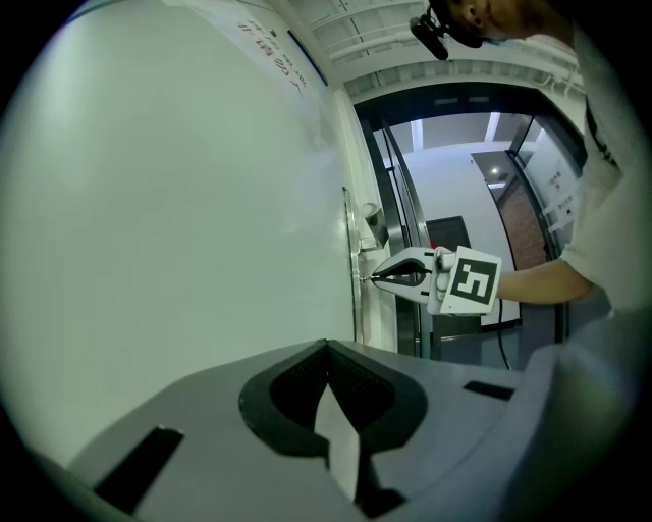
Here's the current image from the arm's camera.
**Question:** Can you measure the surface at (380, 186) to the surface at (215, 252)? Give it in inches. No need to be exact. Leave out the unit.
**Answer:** 31

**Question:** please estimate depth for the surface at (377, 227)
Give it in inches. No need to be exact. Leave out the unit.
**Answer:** 8

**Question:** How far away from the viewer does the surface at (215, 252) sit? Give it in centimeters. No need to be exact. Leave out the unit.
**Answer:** 8

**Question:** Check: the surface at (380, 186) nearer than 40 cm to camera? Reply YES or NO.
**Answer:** NO

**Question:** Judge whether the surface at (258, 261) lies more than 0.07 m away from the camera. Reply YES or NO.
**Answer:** YES

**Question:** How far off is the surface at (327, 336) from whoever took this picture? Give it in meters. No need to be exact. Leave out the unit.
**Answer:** 0.17

